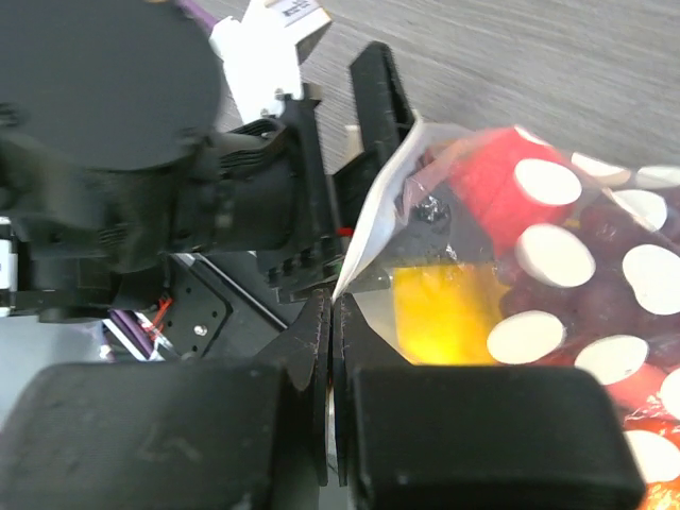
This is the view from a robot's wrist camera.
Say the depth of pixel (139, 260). The camera is 16.7 cm from pixel (139, 260).
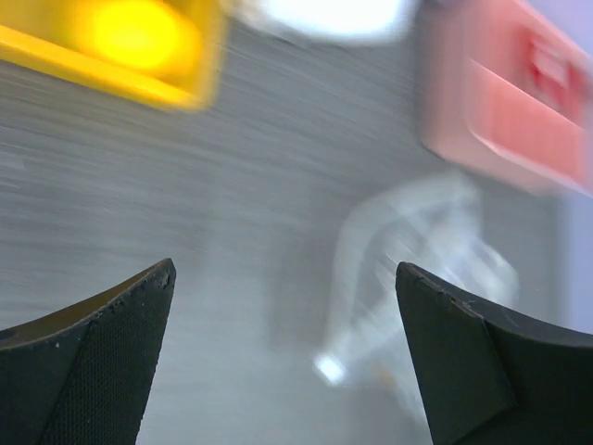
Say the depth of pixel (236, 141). The camera is 35.9 cm from pixel (236, 141).
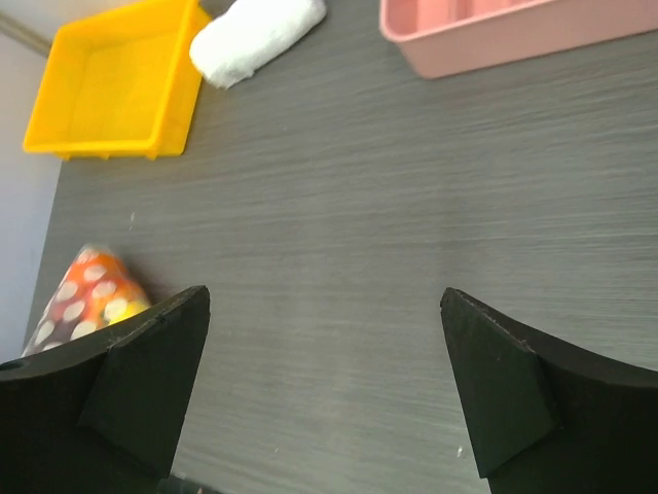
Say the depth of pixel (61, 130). The camera is 75.0 cm from pixel (61, 130).
